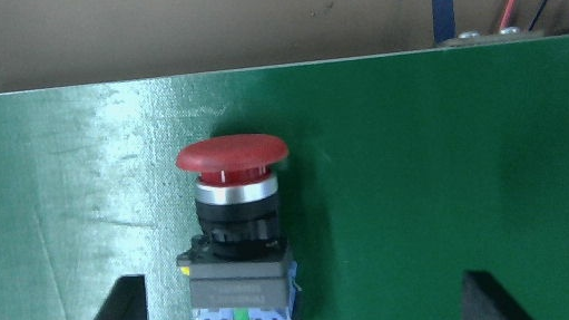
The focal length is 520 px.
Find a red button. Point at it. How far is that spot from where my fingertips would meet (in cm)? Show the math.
Where the fingertips would meet: pixel (300, 284), depth ≈ 16.0 cm
Red button: pixel (227, 160), depth ≈ 18.0 cm
Forward = object depth - fingertip depth = 18.0 - 16.0 = 2.0 cm
Right of the fingertips ≈ -2.4 cm
Down from the fingertips ≈ -3.6 cm
Straight-line distance = √(forward² + right² + down²) = √(2.0² + (-2.4)² + (-3.6)²) = 4.8 cm
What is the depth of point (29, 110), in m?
0.212
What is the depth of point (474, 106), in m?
0.187
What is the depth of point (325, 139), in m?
0.195
